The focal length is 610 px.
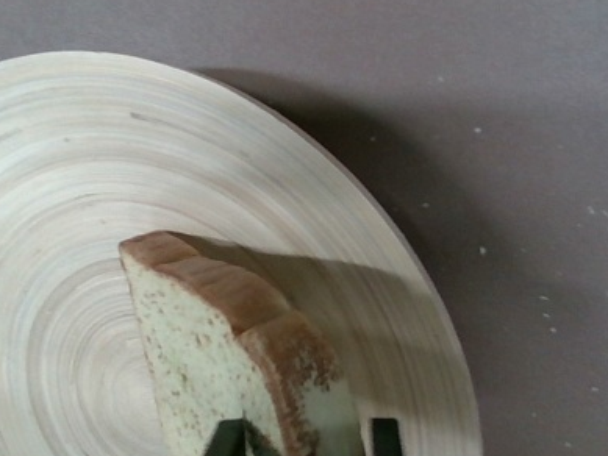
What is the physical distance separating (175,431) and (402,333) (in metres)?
0.086

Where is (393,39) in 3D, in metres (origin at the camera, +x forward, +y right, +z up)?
(0.222, 0.033, 0.070)

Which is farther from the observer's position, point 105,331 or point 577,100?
point 105,331

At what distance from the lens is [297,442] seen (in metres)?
0.138

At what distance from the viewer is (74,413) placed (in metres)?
0.291

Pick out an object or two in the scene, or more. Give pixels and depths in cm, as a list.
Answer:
- wooden plate [0, 261]: 27.5 cm
- toast [232, 355]: 15.2 cm

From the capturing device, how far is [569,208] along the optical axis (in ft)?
0.692

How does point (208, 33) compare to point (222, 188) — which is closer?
point (222, 188)

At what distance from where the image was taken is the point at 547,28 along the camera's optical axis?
20.3cm

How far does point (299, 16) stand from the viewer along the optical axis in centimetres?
23.3

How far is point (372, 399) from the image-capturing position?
219 millimetres

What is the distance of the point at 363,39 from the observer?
22.6 centimetres

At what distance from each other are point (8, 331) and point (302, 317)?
0.193m

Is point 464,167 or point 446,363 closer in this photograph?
point 446,363

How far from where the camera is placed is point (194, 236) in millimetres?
240

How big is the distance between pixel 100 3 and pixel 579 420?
0.259 metres

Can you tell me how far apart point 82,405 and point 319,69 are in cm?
19.0

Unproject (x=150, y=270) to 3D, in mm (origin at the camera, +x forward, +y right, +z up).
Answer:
(196, -48, -14)
